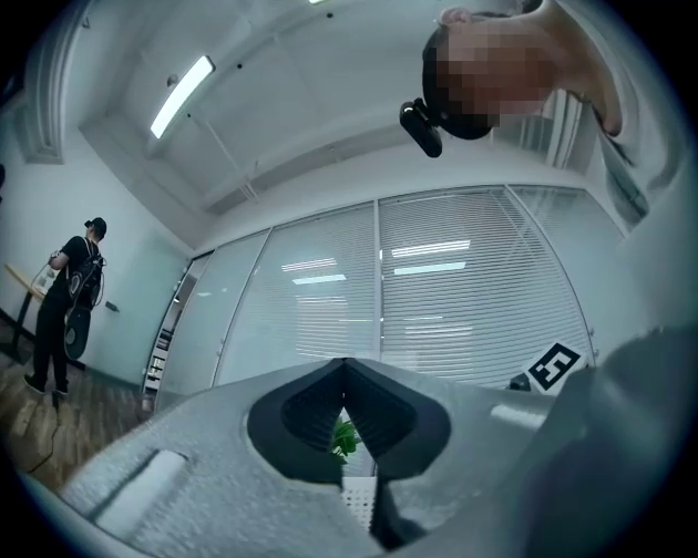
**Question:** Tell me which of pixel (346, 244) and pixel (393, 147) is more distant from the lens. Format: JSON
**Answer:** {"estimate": "pixel (393, 147)"}

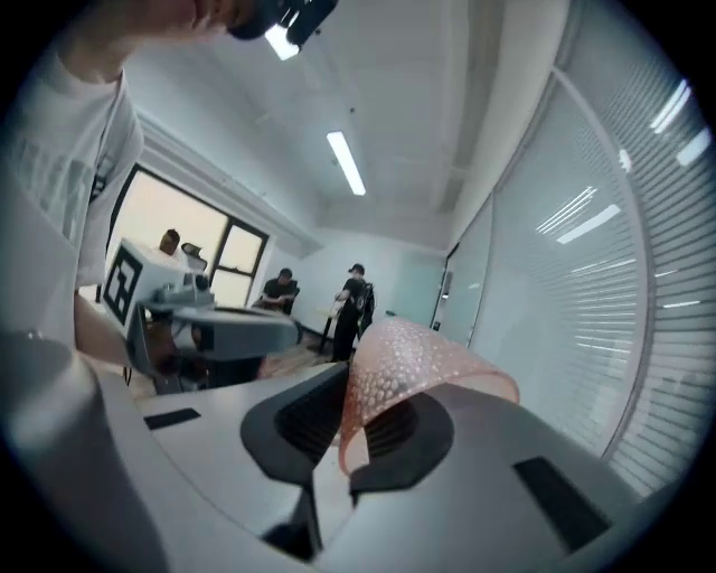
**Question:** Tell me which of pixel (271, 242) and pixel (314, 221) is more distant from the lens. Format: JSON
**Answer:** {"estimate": "pixel (314, 221)"}

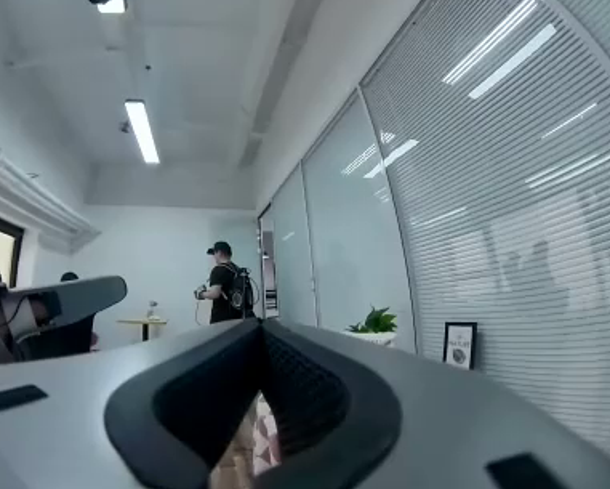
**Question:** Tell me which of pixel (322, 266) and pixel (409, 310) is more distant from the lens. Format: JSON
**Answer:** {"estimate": "pixel (322, 266)"}

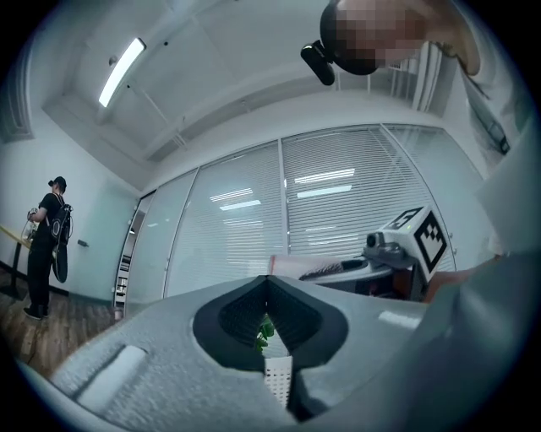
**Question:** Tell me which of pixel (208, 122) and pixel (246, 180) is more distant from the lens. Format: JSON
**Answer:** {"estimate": "pixel (208, 122)"}

